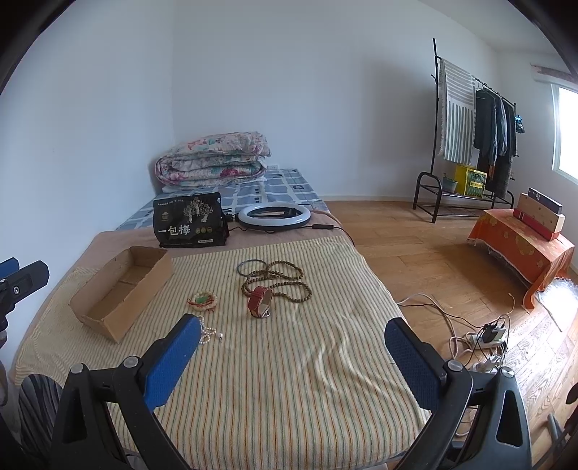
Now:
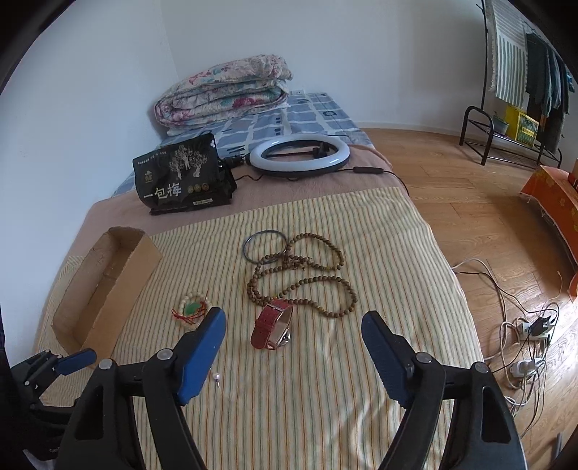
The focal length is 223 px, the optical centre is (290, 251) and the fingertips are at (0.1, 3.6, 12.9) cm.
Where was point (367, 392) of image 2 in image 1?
[322, 338]
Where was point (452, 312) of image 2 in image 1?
[379, 299]
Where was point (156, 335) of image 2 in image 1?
[172, 316]
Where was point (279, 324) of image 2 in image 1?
[262, 305]
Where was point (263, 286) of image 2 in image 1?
[252, 287]
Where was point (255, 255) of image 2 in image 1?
[246, 272]
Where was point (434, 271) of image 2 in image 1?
[365, 279]
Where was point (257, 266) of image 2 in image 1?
[247, 277]
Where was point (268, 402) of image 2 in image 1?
[257, 349]
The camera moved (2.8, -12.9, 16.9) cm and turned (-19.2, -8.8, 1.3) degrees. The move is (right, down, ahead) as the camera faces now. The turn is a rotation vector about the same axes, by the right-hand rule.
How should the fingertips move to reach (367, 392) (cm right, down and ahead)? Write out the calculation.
Same point in image 1: (322, 338)
Lens distortion: too large to triangulate
Depth ≈ 19.5 cm
Right of the camera ≈ 8.3 cm
Down from the camera ≈ 15.3 cm
Offset = (right, down, depth) - fingertips = (8.3, 15.3, 19.5) - (0.1, 3.6, 12.9) = (8.2, 11.7, 6.6) cm
Between the fingers? no
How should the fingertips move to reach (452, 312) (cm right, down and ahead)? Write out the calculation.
Same point in image 1: (379, 299)
Lens distortion: too large to triangulate
Depth ≈ 23.6 cm
Right of the camera ≈ 22.1 cm
Down from the camera ≈ 8.3 cm
Offset = (right, down, depth) - fingertips = (22.1, 8.3, 23.6) - (0.1, 3.6, 12.9) = (22.0, 4.7, 10.7) cm
Between the fingers? no
